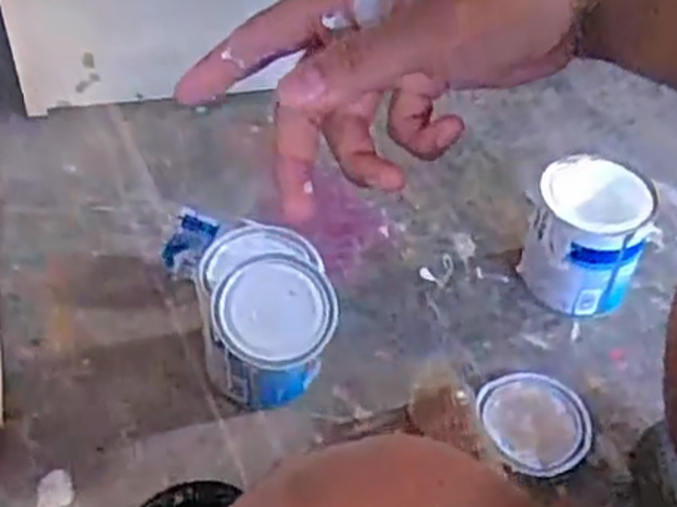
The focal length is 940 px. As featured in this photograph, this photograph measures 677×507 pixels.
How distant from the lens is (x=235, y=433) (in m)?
0.833

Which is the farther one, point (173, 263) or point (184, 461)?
point (173, 263)

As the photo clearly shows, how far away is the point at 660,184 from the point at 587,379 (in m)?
0.335

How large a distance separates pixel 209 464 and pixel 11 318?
24.8cm

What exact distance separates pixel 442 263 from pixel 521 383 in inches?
6.61

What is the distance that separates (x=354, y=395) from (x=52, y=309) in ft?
1.033

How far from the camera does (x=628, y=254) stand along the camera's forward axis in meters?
0.889

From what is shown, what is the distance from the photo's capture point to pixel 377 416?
0.869 metres

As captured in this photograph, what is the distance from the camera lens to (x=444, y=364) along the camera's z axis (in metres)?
0.895

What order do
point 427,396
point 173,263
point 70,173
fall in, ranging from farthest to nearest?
point 70,173 → point 173,263 → point 427,396

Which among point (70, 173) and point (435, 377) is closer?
point (435, 377)

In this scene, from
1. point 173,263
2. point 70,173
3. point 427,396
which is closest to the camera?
point 427,396

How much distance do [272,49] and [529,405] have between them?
572 millimetres

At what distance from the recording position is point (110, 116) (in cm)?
112.7

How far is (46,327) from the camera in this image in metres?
0.919

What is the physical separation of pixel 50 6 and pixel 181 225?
0.345m

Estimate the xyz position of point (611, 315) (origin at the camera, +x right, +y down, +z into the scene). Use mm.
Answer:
(272, 62, 943)

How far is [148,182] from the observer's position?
3.462ft

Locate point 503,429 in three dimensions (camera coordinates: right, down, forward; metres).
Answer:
(0.146, 0.156, 0.838)

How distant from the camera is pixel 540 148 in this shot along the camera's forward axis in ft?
3.491

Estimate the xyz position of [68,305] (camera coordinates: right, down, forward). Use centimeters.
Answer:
(-27.3, 5.2, 94.6)

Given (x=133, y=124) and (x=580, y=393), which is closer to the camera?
(x=580, y=393)

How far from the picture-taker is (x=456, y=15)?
35.0 centimetres
